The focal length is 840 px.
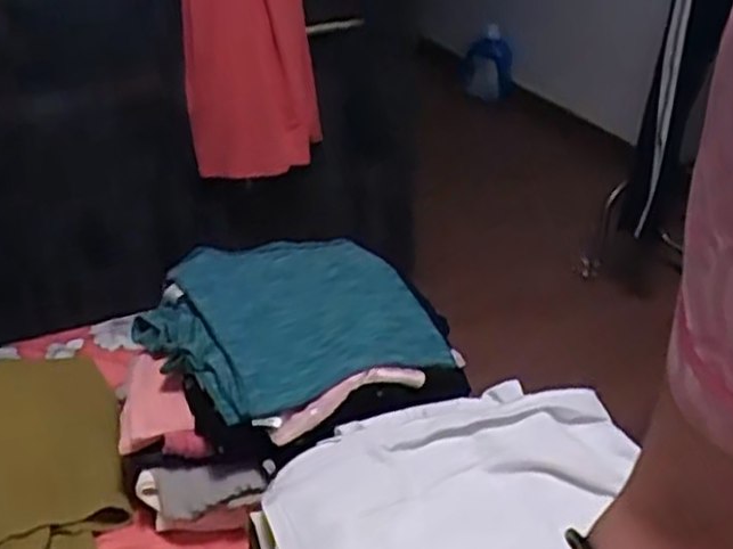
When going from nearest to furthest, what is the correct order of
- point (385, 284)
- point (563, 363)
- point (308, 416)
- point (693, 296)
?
point (693, 296) → point (308, 416) → point (385, 284) → point (563, 363)

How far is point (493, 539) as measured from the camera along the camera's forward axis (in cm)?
64.3

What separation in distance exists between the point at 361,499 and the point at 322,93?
780 millimetres

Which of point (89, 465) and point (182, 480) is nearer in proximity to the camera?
point (182, 480)

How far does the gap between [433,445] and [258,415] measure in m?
0.16

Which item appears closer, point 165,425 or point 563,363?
point 165,425

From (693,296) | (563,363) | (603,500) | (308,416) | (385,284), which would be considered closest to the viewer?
(693,296)

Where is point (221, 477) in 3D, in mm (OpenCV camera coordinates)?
(-132, 185, 757)

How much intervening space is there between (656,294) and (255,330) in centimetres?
133.8

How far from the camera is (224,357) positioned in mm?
762

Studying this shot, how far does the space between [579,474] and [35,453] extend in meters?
0.55

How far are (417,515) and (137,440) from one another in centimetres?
27.8

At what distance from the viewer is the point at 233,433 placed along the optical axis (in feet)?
2.40

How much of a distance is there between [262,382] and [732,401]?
1.576ft

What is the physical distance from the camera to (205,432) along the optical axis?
0.73 meters

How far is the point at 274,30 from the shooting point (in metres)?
1.27

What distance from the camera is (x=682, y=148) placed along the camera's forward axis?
5.628 ft

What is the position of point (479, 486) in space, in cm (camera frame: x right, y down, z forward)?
(9.1, 17.2, 67.9)

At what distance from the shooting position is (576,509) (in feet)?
2.17

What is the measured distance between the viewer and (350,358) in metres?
0.77

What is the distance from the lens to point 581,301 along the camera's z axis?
6.209 ft

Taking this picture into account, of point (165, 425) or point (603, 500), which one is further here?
point (165, 425)

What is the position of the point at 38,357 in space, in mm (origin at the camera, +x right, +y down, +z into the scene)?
(-383, 96, 965)
